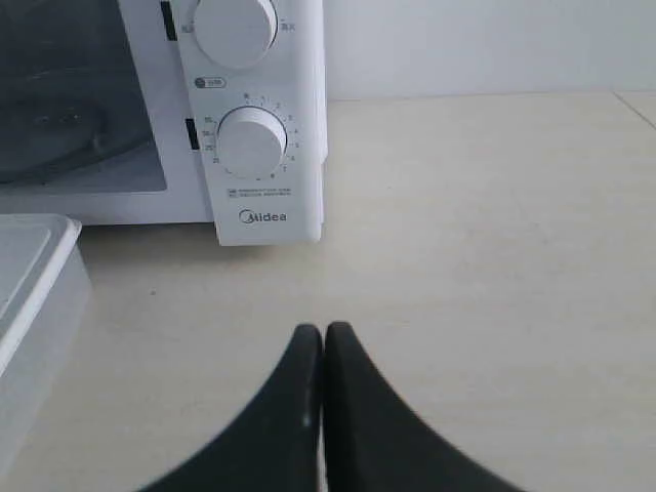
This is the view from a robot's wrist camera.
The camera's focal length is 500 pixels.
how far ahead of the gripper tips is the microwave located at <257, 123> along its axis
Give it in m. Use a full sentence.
The gripper's remaining advance to be level with the microwave located at <257, 123> is 0.223 m.
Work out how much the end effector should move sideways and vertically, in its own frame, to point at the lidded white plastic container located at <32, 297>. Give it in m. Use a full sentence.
The in-plane displacement from the gripper axis to the lidded white plastic container located at <32, 297> amounts to 0.170 m left and 0.072 m down.
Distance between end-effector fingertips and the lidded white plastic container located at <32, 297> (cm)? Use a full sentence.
The straight-line distance between the gripper tips and the lidded white plastic container located at <32, 297> is 24.8 cm.
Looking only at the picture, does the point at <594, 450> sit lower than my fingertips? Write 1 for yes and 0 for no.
1.
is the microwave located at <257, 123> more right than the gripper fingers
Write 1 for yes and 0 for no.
0
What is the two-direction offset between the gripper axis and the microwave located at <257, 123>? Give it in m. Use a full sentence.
The alignment correction needed for the microwave located at <257, 123> in gripper coordinates is 0.041 m left and 0.021 m up.
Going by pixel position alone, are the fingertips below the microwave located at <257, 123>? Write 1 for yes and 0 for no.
1.
